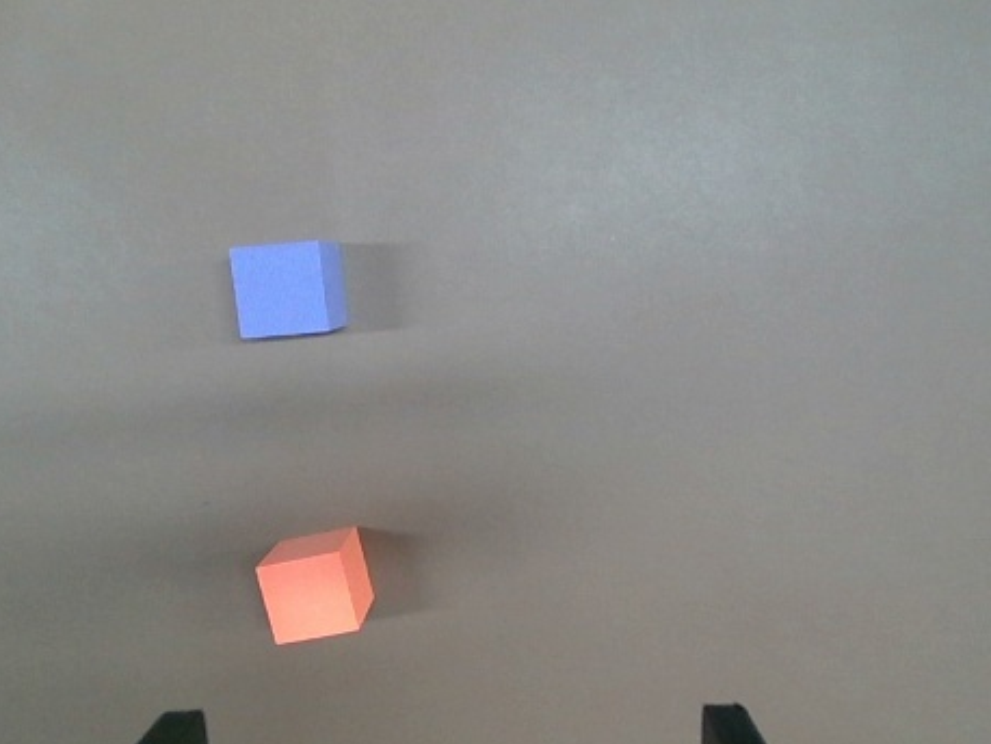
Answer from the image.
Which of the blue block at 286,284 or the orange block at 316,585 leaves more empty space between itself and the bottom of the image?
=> The blue block.
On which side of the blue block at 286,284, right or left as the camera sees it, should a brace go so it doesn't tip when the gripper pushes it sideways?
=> Left.
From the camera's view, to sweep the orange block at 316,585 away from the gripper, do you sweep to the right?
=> No.
